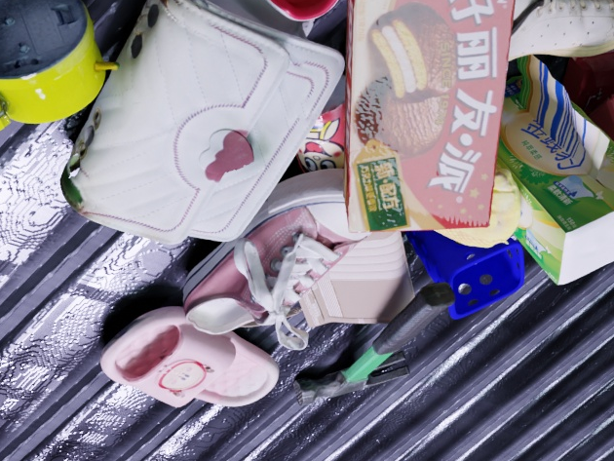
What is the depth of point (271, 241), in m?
0.736
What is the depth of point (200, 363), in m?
0.876
